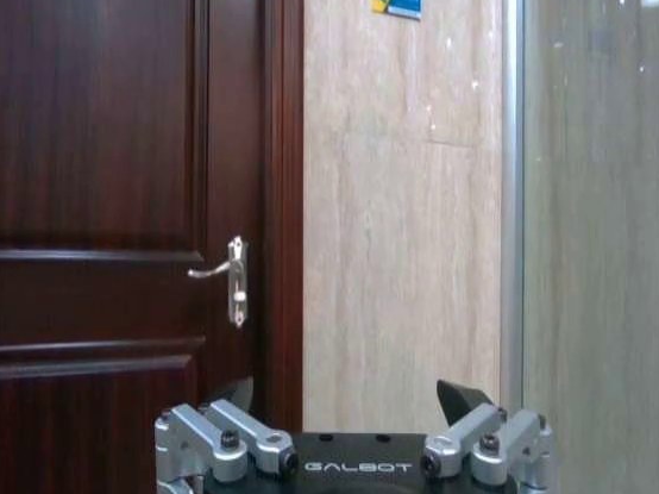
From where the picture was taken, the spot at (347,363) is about 0.866m away.
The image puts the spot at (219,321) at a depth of 0.887m.
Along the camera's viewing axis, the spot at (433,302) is 0.917m out.
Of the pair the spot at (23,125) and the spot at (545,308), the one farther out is the spot at (545,308).
